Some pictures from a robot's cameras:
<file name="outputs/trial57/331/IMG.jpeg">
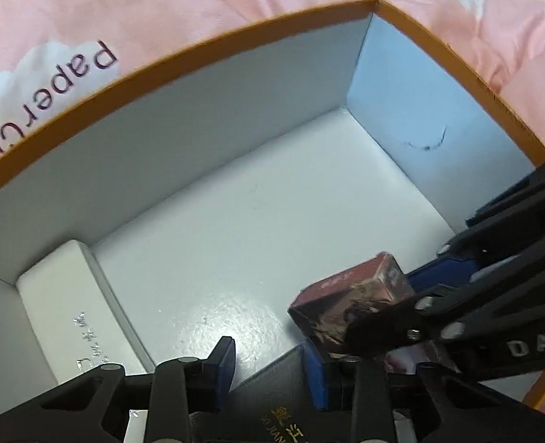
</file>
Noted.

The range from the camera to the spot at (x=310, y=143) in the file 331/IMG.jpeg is 25.6 centimetres.
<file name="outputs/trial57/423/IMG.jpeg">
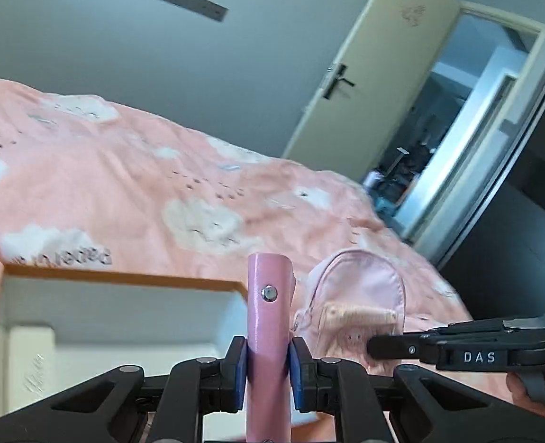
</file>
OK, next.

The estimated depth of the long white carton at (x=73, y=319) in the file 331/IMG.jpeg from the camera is 16.6 centimetres.
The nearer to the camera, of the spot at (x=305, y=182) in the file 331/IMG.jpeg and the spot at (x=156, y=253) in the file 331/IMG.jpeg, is the spot at (x=156, y=253) in the file 331/IMG.jpeg.
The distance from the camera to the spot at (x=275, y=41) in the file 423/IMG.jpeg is 167.1 centimetres.
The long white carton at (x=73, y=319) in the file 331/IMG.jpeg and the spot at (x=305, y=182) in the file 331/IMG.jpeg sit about 17.4 centimetres from each other.
